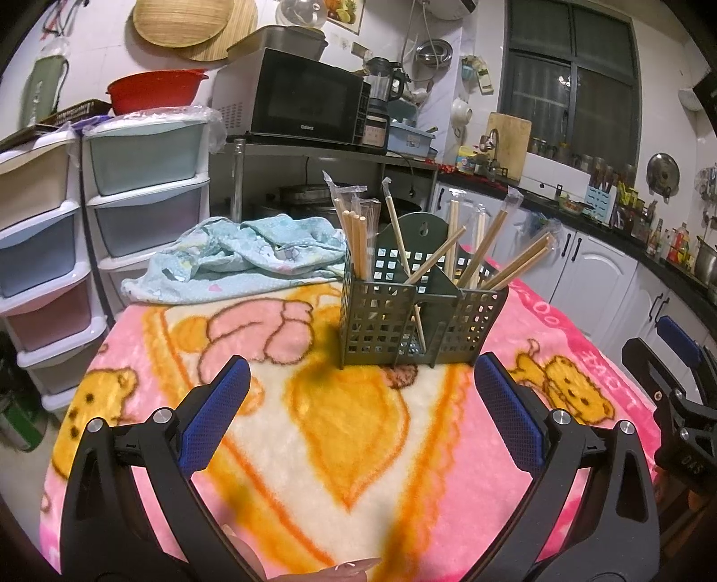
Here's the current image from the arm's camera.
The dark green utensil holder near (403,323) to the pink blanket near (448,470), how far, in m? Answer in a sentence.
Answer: The actual distance between the dark green utensil holder near (403,323) and the pink blanket near (448,470) is close to 0.154 metres.
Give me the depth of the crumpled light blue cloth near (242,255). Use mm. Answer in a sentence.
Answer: The distance between the lens and the crumpled light blue cloth near (242,255) is 428 millimetres.
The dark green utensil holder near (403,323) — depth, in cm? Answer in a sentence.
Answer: The dark green utensil holder near (403,323) has a depth from the camera of 27.9 centimetres.
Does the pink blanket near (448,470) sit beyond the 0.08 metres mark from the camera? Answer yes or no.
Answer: Yes
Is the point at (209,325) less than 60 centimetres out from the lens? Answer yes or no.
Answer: Yes
